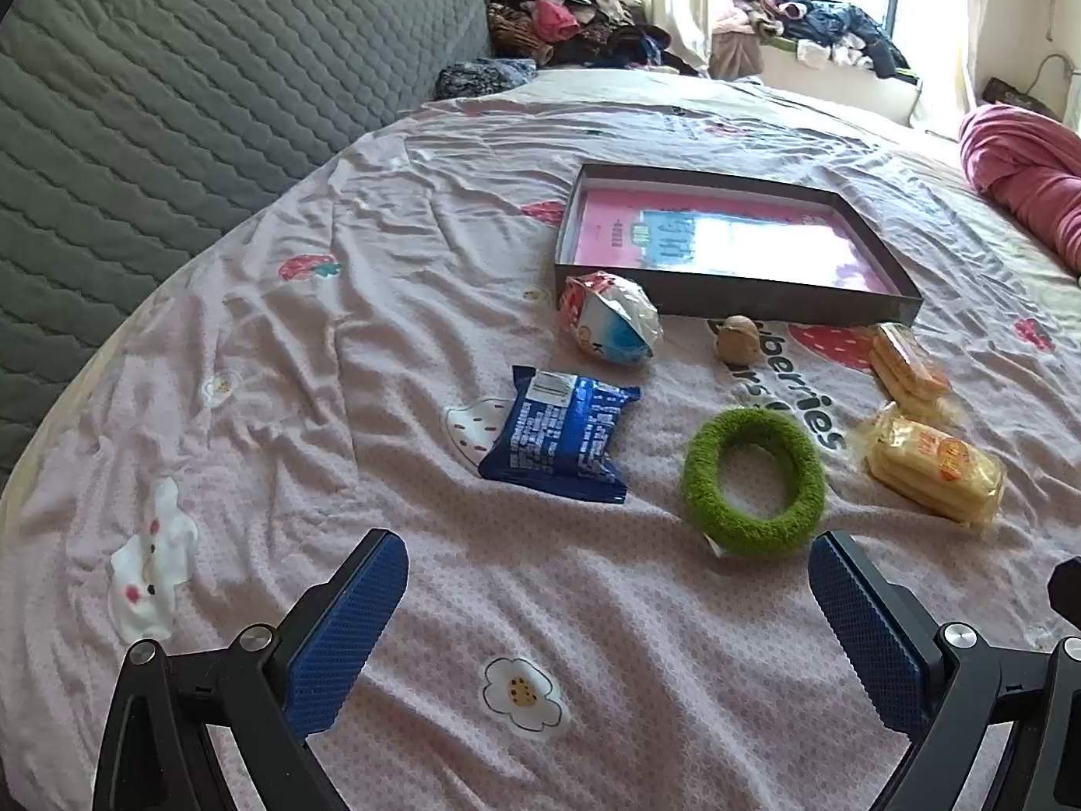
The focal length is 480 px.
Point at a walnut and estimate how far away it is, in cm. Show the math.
Position in the image: (736, 336)
Endpoints: (733, 316), (742, 367)
Span in the image = √((742 − 733)² + (367 − 316)²) = 52 px
Real span ≈ 3.4 cm
Depth = focal length × real span / span in the image = 480 × 3.4 / 52 = 31.4 cm
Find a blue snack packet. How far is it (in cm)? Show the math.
Position in the image: (562, 433)
Endpoints: (549, 492), (572, 375)
Span in the image = √((572 − 549)² + (492 − 375)²) = 119 px
Real span ≈ 6.1 cm
Depth = focal length × real span / span in the image = 480 × 6.1 / 119 = 24.6 cm
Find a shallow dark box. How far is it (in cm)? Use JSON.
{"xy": [903, 309], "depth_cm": 33.8}
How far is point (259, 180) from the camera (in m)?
0.52
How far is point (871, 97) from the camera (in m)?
2.22
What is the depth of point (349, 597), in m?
0.08
